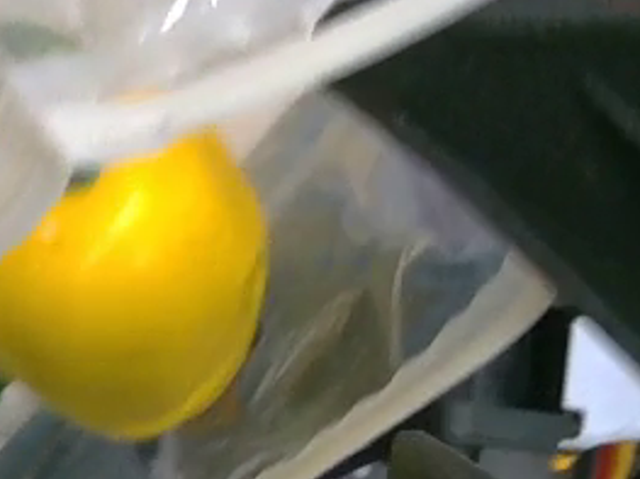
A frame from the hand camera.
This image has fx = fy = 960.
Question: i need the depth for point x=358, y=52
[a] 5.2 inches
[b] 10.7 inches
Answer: a

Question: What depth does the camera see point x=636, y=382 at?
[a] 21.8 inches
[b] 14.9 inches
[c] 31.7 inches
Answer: b

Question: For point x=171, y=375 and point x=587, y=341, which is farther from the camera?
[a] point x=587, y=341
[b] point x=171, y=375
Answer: a

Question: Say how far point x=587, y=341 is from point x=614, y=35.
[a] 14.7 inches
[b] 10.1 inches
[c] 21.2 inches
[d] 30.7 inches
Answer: b

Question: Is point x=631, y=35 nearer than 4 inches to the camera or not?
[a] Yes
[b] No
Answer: b

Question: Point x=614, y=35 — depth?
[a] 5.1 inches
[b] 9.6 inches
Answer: a

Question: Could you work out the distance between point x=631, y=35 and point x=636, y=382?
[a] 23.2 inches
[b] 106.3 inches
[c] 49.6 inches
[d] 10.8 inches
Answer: d

